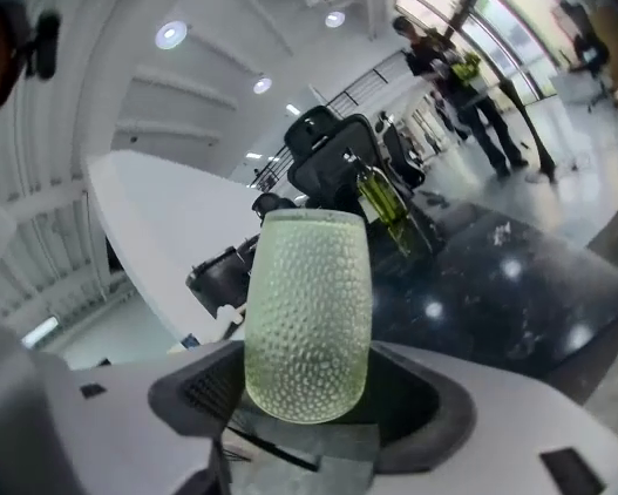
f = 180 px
Let me know the depth of pixel x=273, y=340. ~7.3 centimeters
What depth would a depth sensor at the camera report for pixel x=222, y=390? ~6.2 centimeters
How far does pixel x=310, y=395 lie from the point of view of this shot? ~6.8 centimeters
What's the z-distance of pixel x=320, y=327 from the camera? ~7.3 centimeters
Give the 3D distance separating pixel x=291, y=284 and pixel x=320, y=327. ~2.3 centimeters
Estimate how far from the lens pixel x=408, y=352 is. ~6.8 centimeters
Find the real distance, not the image one, between pixel x=222, y=390 and pixel x=395, y=374. ~7.8 centimeters
What's the as-the-crow-flies distance from pixel x=273, y=340 to pixel x=310, y=395? ~3.3 centimeters
